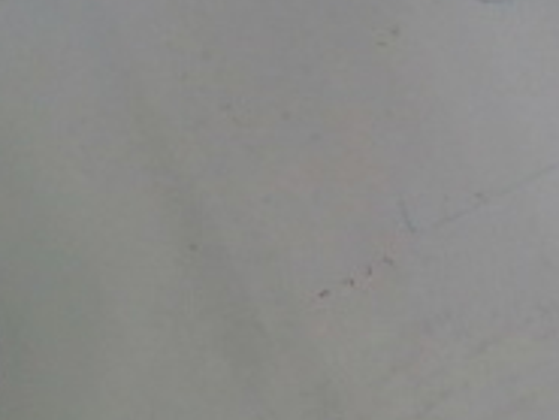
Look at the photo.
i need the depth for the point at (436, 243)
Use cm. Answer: 27.9
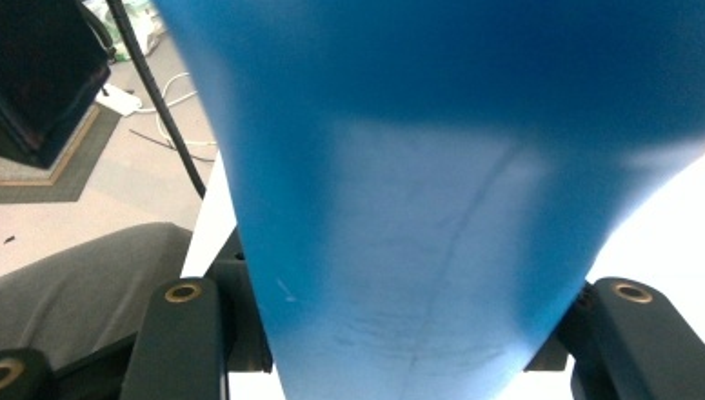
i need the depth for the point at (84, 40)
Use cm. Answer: 6.5
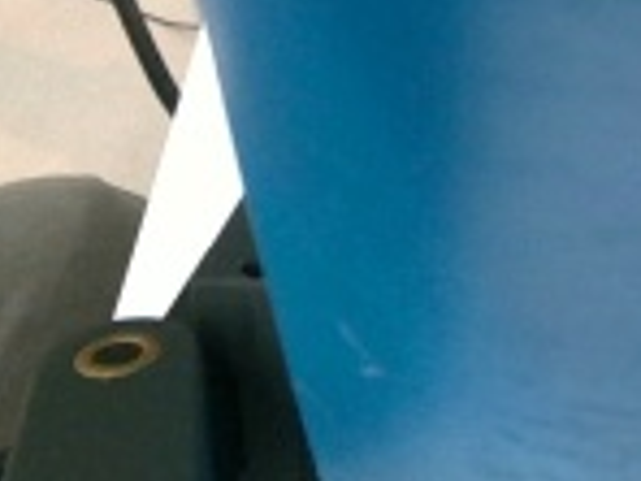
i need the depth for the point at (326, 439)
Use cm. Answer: 7.8
